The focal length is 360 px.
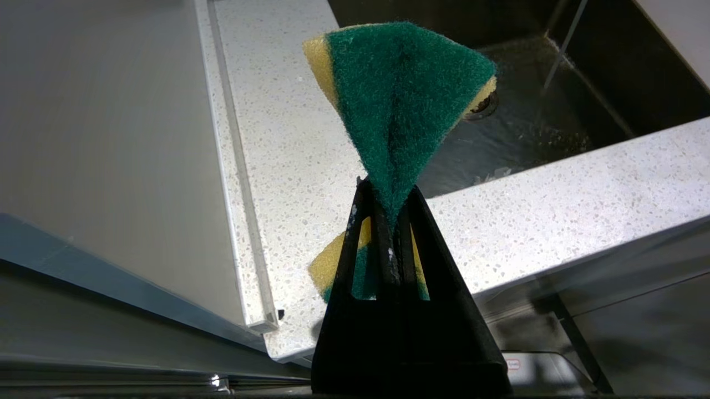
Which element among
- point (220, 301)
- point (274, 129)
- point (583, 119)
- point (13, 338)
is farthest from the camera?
point (583, 119)

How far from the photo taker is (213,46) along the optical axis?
1.515ft

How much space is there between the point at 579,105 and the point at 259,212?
0.676 meters

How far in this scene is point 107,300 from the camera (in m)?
0.168

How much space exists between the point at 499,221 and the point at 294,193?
0.204 m

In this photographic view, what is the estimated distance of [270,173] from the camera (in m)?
0.380

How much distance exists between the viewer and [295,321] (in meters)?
0.312

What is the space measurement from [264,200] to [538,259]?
0.881 ft

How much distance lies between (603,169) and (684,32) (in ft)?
1.239

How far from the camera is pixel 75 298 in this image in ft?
0.519

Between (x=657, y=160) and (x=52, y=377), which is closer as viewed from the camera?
(x=52, y=377)

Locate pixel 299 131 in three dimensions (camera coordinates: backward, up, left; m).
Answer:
(-0.407, 0.083, 0.064)

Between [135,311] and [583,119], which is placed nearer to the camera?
[135,311]

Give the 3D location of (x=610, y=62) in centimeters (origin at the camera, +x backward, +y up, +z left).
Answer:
(-66.8, 26.8, -48.0)

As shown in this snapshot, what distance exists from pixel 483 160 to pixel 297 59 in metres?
0.378

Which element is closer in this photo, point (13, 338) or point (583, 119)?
point (13, 338)

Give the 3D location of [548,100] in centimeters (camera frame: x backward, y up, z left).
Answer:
(-71.7, 21.0, -38.6)

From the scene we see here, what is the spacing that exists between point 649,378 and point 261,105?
967 mm

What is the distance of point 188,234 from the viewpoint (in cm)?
23.9

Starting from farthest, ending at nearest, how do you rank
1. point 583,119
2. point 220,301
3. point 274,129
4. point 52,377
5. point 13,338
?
point 583,119 > point 274,129 > point 220,301 > point 52,377 > point 13,338

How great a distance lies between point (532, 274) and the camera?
1.053 ft

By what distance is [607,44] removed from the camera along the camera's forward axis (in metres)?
0.667

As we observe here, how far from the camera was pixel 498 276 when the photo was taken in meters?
0.320
